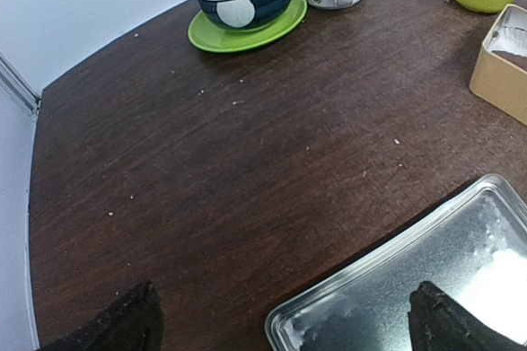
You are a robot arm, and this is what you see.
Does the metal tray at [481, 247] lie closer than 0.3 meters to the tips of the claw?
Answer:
Yes.
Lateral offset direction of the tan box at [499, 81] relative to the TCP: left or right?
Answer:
Right, no doubt.
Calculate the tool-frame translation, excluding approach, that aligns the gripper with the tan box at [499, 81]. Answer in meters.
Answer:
Go 0.179 meters right and 0.052 meters up.
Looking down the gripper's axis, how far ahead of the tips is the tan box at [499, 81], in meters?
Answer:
0.148 meters forward.
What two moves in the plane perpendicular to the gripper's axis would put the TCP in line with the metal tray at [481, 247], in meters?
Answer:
Go 0.132 meters right and 0.043 meters down.
